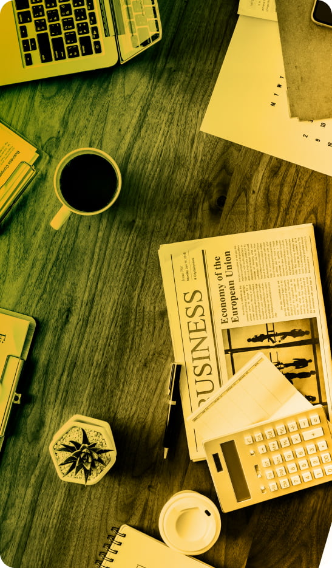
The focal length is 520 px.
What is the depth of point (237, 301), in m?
0.741
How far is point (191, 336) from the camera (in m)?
0.741
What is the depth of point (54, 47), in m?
0.711
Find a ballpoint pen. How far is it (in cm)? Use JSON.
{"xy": [172, 406], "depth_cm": 73.6}
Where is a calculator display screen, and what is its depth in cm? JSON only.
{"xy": [235, 470], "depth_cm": 71.5}
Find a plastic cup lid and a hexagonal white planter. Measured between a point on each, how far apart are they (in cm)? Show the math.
Plastic cup lid: pixel (189, 523), depth: about 72.1 cm
Hexagonal white planter: pixel (76, 435), depth: about 72.8 cm
Gap across the image: about 19.9 cm
Depth gap = 72.8 - 72.1 = 0.7 cm
Distance = sqrt(gap across the image^2 + depth gap^2) = sqrt(19.9^2 + 0.7^2) = 19.9 cm
